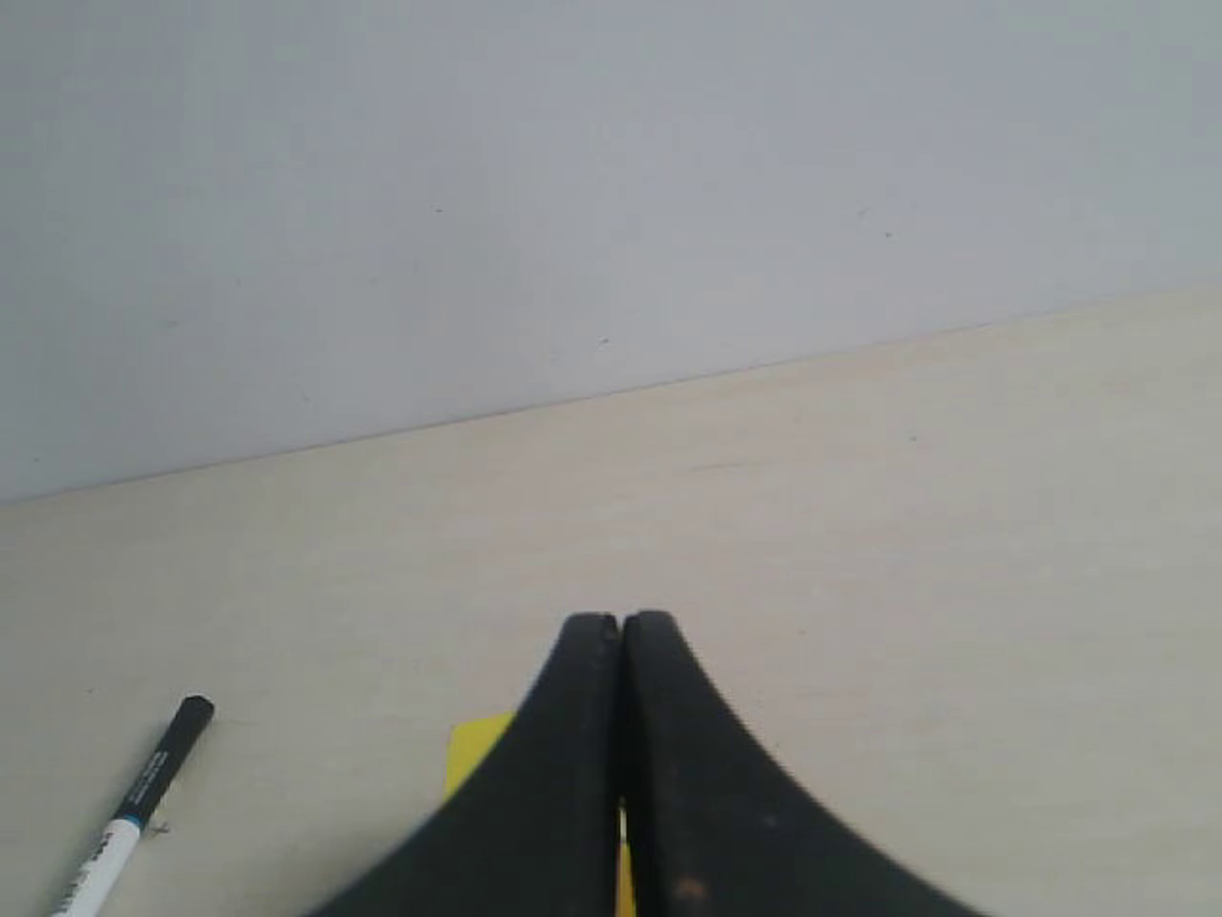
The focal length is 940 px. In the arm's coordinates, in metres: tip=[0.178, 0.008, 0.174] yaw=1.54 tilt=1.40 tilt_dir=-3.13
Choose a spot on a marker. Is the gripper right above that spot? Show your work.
Marker: pixel (134, 809)
Going straight down, the gripper lands: below the picture
Error right in the picture ~ -0.246 m
Error up in the picture ~ 0.171 m
Picture right, in the arm's axes = (cos(yaw), sin(yaw)) = (cos(1.54), sin(1.54)) = (0.031, 1.000)
Picture up, in the arm's axes = (-sin(yaw), cos(yaw)) = (-1.000, 0.031)
Move = error right * picture right + error up * picture up = -0.246 * (0.031, 1.000) + 0.171 * (-1.000, 0.031) = (-0.179, -0.241) m
Target = tip + move = (0.178, 0.008) + (-0.179, -0.241) = (-0.001, -0.233) m
Distance to move = sqrt((-0.179)**2 + (-0.241)**2) = 0.300 m
Lined up (within 0.02 m)? 0.300 >= 0.02, so no
